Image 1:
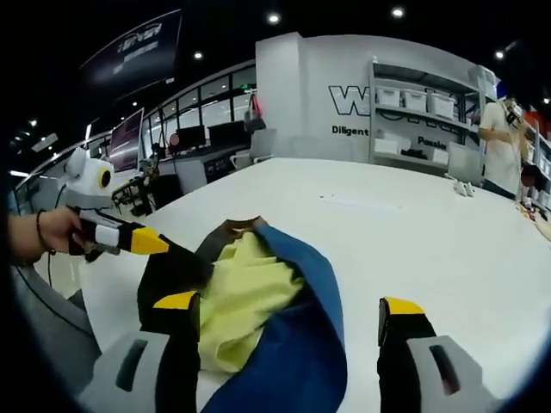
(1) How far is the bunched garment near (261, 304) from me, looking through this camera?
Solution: 18.0 cm
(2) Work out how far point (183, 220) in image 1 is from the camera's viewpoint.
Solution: 42.0 cm
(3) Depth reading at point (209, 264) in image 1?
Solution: 21.1 cm
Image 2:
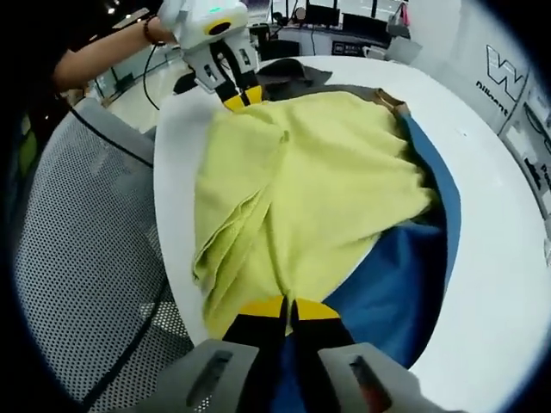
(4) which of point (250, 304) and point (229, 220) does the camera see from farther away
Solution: point (229, 220)
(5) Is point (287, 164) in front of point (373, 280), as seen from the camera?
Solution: no
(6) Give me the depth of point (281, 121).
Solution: 16.4 cm
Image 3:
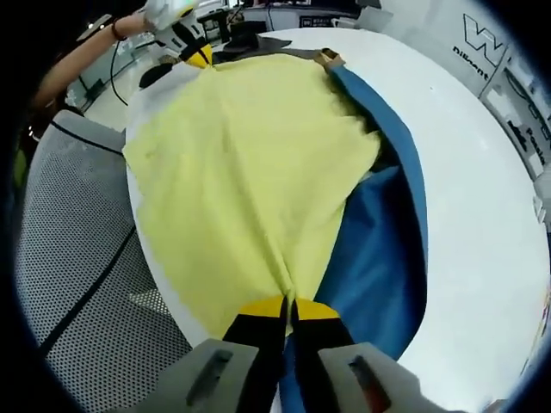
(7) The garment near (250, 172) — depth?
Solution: 14.9 cm
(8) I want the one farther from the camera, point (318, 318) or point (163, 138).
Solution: point (163, 138)
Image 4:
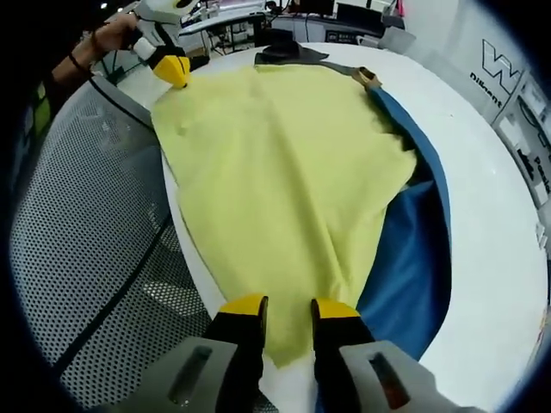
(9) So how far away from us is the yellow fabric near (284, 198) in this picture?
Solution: 15.0 cm
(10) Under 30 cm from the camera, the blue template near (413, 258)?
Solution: yes
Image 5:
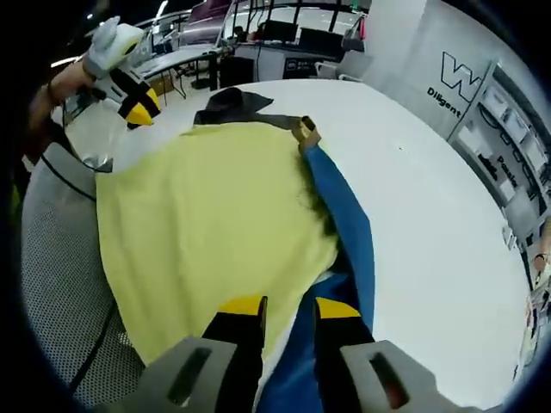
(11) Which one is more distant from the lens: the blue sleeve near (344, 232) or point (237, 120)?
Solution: point (237, 120)
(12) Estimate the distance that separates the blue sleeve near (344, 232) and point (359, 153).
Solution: 21.2 cm
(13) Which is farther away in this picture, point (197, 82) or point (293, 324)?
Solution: point (197, 82)
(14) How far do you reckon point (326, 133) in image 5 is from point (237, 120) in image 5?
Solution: 18.1 cm
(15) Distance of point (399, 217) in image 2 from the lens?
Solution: 12.8 cm
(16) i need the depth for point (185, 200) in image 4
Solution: 15.1 cm
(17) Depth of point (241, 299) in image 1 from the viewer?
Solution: 18.0 cm
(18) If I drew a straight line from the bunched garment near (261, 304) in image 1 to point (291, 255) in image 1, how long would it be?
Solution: 8.3 cm
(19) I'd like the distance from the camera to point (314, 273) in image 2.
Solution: 11.7 cm
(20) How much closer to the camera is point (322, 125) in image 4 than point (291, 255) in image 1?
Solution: 5.5 cm
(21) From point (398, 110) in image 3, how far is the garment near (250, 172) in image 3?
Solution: 22.6 cm
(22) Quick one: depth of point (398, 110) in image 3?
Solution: 19.2 cm
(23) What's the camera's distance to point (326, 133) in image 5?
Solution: 34.2 cm
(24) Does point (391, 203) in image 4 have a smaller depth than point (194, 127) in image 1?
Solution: yes
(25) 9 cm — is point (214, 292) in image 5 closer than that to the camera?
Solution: no
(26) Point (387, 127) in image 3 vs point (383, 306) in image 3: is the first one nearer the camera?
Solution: no
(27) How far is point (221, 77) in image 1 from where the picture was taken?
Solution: 292.3 cm
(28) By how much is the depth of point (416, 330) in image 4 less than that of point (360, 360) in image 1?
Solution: 2.5 cm
